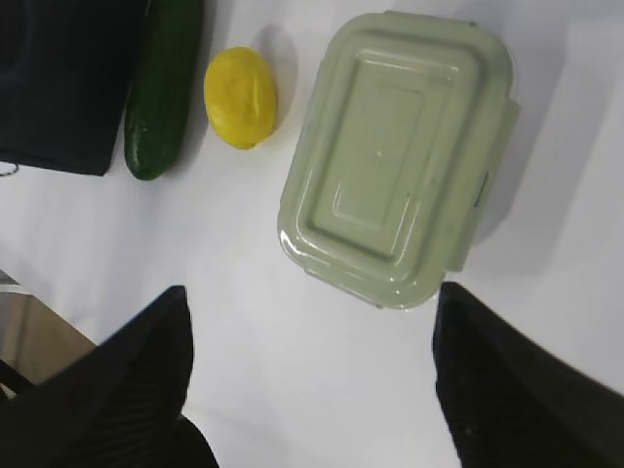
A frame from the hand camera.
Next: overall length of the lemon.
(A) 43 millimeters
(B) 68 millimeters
(B) 68 millimeters
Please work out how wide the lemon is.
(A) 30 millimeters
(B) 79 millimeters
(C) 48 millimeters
(C) 48 millimeters
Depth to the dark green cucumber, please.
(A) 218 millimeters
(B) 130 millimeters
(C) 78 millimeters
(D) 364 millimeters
(D) 364 millimeters
